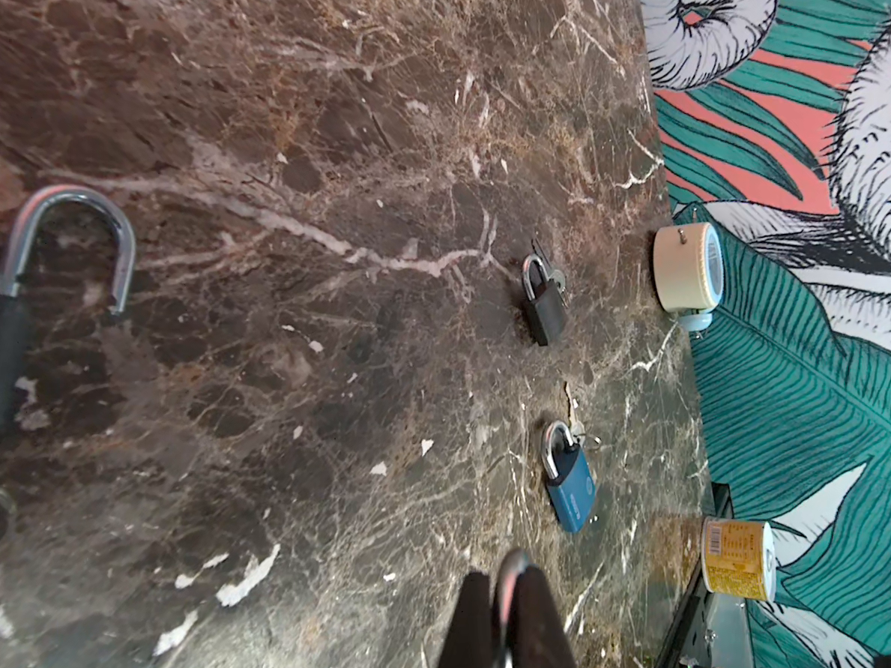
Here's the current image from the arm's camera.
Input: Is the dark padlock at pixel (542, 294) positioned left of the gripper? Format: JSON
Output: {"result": false}
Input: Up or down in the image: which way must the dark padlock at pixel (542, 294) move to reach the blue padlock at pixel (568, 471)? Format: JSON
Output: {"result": "down"}
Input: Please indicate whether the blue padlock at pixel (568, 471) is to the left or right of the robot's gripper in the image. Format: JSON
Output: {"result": "right"}
